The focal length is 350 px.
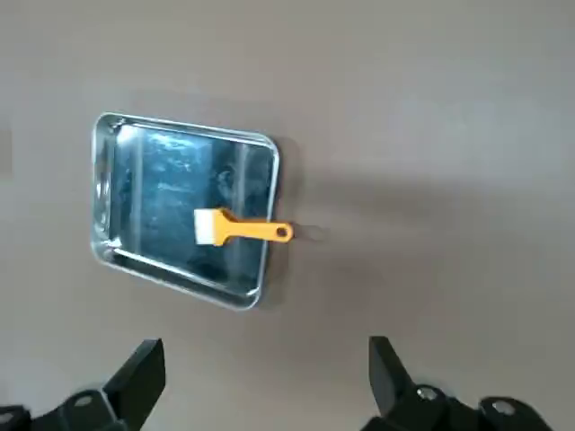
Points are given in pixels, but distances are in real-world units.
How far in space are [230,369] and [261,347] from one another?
6.3cm

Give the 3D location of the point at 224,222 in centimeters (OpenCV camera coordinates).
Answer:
(-7.6, 0.6, 40.9)

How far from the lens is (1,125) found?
54.9cm

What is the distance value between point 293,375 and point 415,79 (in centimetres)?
35.6

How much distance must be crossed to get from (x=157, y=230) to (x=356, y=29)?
33.9 centimetres

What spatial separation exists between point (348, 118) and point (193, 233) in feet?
0.774

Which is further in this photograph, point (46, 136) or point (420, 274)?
point (46, 136)

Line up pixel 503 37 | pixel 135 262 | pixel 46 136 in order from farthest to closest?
pixel 46 136, pixel 135 262, pixel 503 37

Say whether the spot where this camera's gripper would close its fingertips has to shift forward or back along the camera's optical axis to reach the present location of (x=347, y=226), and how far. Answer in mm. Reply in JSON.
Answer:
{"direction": "forward", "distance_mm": 216}

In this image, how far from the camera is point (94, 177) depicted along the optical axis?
1.515ft

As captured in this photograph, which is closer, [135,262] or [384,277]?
[384,277]

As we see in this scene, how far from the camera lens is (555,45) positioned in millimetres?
285

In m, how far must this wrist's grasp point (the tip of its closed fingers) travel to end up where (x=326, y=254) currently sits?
0.235

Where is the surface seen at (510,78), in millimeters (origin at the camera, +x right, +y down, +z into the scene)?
(192, -120, 299)

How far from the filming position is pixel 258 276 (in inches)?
16.37

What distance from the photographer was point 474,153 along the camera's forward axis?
317mm

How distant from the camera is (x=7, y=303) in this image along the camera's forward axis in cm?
61.4

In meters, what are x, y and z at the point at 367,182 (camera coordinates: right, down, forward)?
(0.080, -0.035, 0.357)

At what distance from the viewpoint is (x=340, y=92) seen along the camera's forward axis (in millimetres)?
354

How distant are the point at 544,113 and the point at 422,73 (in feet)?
0.352

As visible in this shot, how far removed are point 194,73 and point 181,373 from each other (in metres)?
0.401

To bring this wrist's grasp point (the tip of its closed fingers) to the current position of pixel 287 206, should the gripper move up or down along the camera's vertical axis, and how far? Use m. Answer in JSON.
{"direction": "up", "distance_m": 0.067}

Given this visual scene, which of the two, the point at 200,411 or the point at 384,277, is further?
the point at 200,411

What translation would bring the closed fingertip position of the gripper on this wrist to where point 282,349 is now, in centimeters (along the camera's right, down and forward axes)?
(0.1, 10.7, 26.7)

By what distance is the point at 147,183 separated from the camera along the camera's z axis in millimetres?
458

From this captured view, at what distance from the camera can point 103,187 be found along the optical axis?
47.2 cm

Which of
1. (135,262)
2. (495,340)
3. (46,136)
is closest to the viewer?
(495,340)
